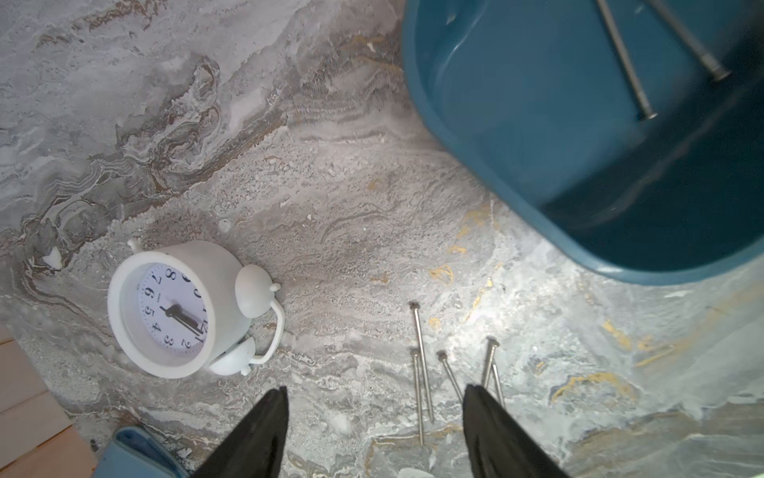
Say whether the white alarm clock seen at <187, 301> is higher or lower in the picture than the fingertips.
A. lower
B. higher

B

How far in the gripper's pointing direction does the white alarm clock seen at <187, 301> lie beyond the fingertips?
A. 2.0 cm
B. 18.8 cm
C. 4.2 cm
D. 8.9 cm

D

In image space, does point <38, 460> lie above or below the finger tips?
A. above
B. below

B

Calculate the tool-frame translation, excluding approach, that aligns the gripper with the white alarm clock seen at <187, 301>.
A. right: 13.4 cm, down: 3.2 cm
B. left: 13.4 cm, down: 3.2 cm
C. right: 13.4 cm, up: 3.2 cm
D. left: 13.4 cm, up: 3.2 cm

B

